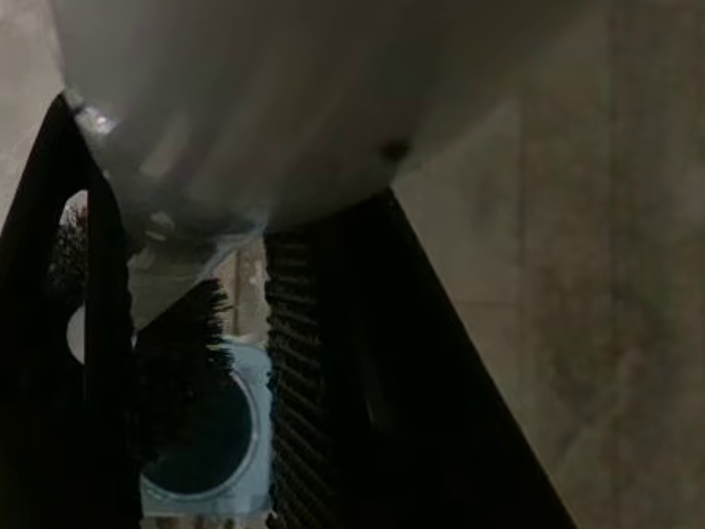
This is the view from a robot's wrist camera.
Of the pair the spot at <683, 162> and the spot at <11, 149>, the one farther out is the spot at <683, 162>.
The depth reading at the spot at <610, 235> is 906 millimeters.
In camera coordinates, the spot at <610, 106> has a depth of 918 millimeters.
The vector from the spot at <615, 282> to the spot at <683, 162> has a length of 123 millimeters.
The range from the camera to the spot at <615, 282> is 903 millimeters.
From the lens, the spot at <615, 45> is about 929 millimeters away.
